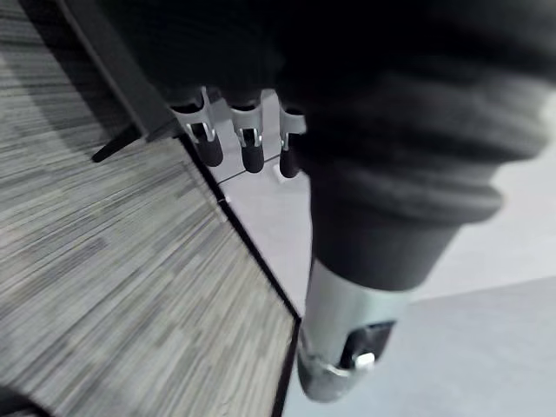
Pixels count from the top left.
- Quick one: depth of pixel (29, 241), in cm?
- The camera is 52 cm from pixel (29, 241).
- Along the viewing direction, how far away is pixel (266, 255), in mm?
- Somewhere near 1174 mm.
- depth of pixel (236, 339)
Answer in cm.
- It's about 96 cm away.
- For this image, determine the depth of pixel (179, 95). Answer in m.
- Maybe 0.09 m.
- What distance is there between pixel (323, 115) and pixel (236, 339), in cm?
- It comes to 103 cm.
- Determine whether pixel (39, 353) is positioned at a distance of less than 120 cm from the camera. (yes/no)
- yes
